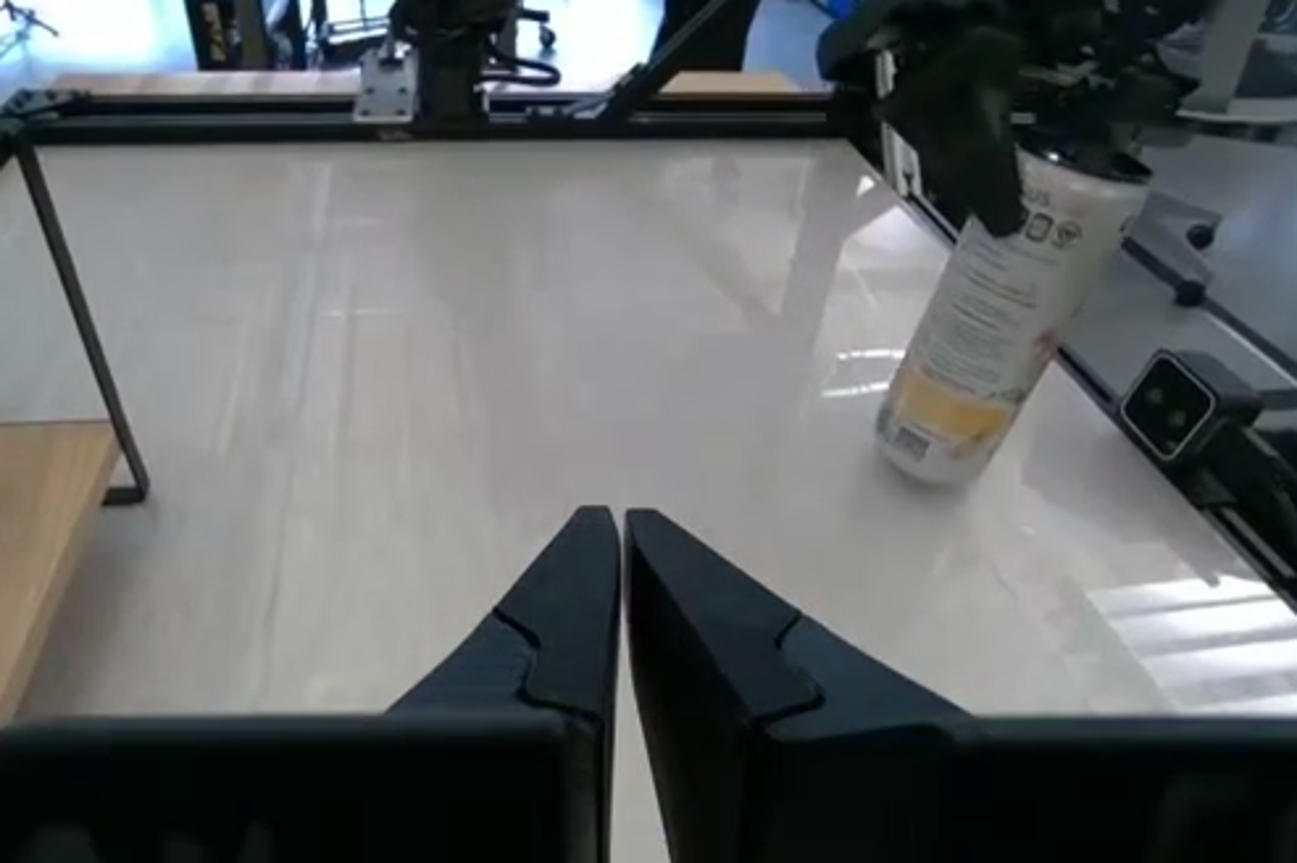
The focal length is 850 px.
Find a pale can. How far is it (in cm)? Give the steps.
Pixel: (1019, 280)
Edge pixels: (902, 470), (1095, 150)
Span in pixels = sqrt((1095 - 902)**2 + (470 - 150)**2) = 374 px
Real span ~ 17.3 cm
Depth = focal length * real span / span in pixels = 850 * 17.3 / 374 = 39.3 cm
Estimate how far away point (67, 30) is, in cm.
317.3
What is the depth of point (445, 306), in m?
0.541
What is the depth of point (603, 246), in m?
0.612
